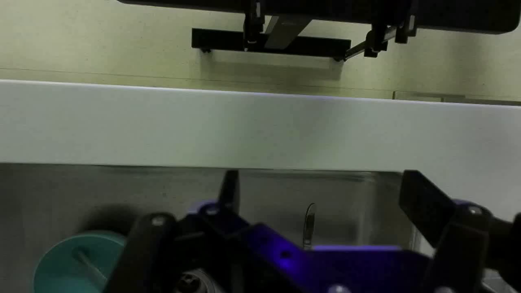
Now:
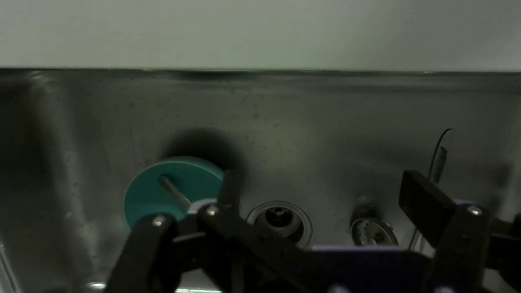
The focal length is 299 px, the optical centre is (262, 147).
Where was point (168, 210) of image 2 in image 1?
[81, 283]
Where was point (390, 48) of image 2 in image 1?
[238, 155]
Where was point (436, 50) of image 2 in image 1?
[266, 156]
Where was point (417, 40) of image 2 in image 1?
[254, 150]
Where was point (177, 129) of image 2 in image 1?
[95, 205]
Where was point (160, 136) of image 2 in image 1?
[78, 212]
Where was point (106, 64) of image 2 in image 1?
[34, 161]
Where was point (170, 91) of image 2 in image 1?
[91, 174]
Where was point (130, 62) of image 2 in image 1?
[53, 160]
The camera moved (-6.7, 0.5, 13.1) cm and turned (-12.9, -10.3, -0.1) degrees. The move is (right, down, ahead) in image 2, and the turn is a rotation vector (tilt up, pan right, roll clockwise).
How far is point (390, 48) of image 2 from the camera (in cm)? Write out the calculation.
Same point in image 1: (238, 155)
Lens distortion: small
With the camera's turn undone = (238, 155) rotated by (12.9, 10.3, 0.1) degrees = (292, 87)
Disparity in x = 292 − 390 = -98 px
Pixels from centre = 292 − 262 = 30 px
Depth = (focal length × move right − pixels from centre × move ahead) ÷ disparity = (299 × (-6.7) − 30 × 13.1) ÷ (-98) = (-2003.3 − 393) ÷ (-98) = -2396.3 ÷ (-98) = 24.5 cm
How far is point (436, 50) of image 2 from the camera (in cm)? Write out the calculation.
Same point in image 1: (266, 156)
Lens distortion: small
With the camera's turn undone = (266, 156) rotated by (12.9, 10.3, 0.1) degrees = (321, 87)
Disparity in x = 321 − 436 = -115 px
Pixels from centre = 321 − 262 = 59 px
Depth = (focal length × move right − pixels from centre × move ahead) ÷ disparity = (299 × (-6.7) − 59 × 13.1) ÷ (-115) = (-2003.3 − 772.9) ÷ (-115) = -2776.2 ÷ (-115) = 24.1 cm
